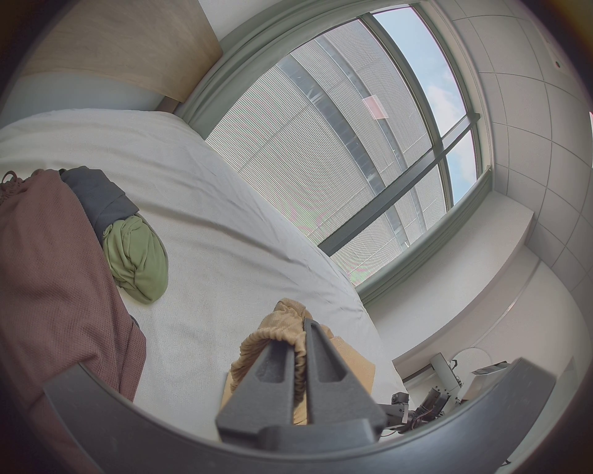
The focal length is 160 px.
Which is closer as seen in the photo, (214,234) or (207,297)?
(207,297)

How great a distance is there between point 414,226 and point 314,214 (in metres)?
1.22

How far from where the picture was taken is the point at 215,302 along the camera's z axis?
0.871ft

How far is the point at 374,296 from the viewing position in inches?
70.14

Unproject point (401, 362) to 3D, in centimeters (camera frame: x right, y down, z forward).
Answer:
(128.0, 152.2, 140.0)

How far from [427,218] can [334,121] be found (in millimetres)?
1508

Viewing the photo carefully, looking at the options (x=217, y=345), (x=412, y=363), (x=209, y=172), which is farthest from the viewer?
(x=412, y=363)

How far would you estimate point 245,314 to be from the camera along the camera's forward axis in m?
0.30

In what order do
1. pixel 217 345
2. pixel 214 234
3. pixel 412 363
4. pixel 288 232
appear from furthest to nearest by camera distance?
pixel 412 363, pixel 288 232, pixel 214 234, pixel 217 345

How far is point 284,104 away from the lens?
884mm

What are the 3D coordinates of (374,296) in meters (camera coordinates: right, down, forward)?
(0.972, 0.730, 1.782)

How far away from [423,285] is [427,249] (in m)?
0.45

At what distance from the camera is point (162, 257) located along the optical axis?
205mm

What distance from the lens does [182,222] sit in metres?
0.32

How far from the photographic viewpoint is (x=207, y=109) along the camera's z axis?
714 millimetres

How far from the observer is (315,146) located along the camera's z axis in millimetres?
1078

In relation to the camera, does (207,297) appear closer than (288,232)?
Yes

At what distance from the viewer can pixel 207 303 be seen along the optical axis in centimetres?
25.2

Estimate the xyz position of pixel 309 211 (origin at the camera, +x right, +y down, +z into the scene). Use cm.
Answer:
(11.7, -21.9, 135.0)

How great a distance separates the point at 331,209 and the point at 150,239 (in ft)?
4.36

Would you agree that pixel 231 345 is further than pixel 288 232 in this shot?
No

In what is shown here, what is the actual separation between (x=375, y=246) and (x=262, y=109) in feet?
5.25

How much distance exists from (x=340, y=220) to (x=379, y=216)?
0.38 metres
